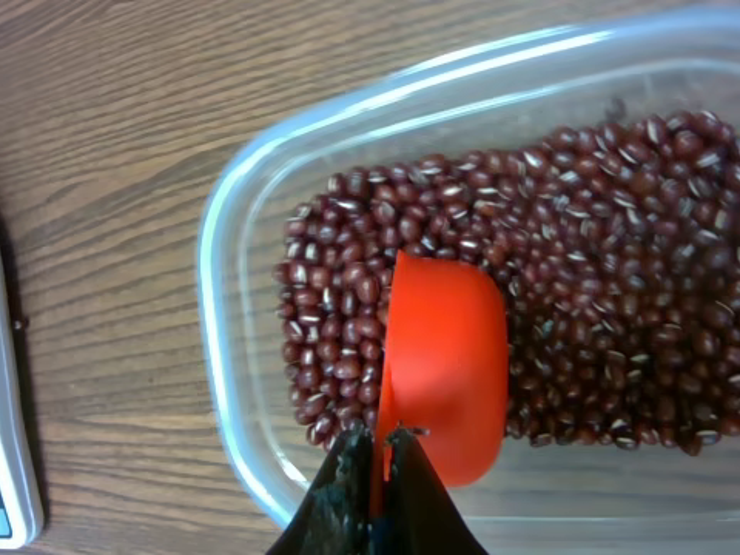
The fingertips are 9.6 cm off the table.
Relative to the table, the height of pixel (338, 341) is 4.6 cm.
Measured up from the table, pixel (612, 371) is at 2.5 cm.
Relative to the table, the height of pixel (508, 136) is 4.1 cm.
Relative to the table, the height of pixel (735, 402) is 3.6 cm.
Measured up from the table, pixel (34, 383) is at 0.0 cm.
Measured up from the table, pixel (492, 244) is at 3.2 cm.
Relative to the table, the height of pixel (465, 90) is 6.8 cm.
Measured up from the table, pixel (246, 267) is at 6.4 cm.
